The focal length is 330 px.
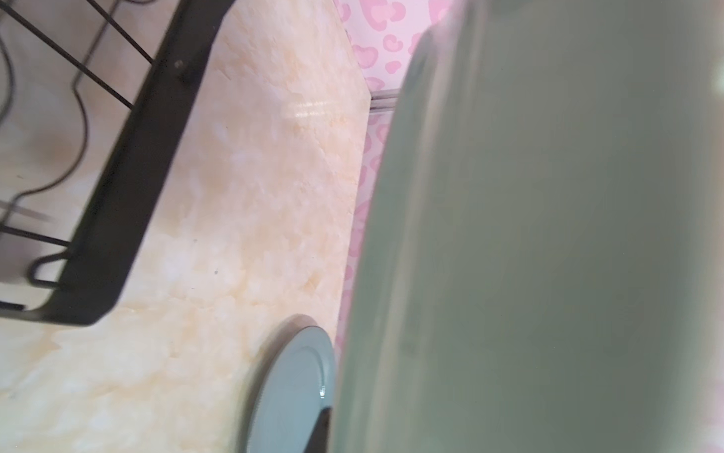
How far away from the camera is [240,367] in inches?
13.94

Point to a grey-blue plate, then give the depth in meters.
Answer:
[289, 414], 0.442 meters

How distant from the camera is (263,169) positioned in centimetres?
38.7

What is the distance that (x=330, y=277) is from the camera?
0.57 m

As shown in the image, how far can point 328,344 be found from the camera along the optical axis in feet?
1.79

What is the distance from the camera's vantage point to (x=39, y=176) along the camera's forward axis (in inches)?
7.48

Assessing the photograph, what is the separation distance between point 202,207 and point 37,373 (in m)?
0.15

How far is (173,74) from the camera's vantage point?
219 millimetres

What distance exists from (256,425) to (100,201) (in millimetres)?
286

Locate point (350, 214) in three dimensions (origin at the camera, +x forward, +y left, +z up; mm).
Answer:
(640, 24, 20)

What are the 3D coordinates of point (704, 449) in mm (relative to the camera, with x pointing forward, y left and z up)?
(459, -479, -292)

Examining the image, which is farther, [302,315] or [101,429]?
[302,315]

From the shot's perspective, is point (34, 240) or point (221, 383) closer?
point (34, 240)

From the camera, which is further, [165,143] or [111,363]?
[111,363]

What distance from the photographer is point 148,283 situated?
25.4 centimetres

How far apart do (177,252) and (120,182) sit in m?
0.10

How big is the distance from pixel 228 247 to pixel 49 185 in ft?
0.51

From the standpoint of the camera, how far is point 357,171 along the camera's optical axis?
0.67m
